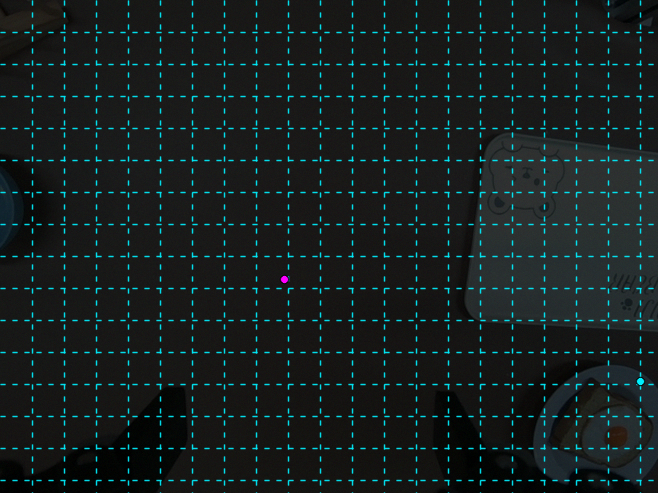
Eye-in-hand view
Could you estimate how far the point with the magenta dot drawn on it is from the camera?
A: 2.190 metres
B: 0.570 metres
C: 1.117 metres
B
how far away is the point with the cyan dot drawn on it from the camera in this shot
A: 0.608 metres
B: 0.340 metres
A
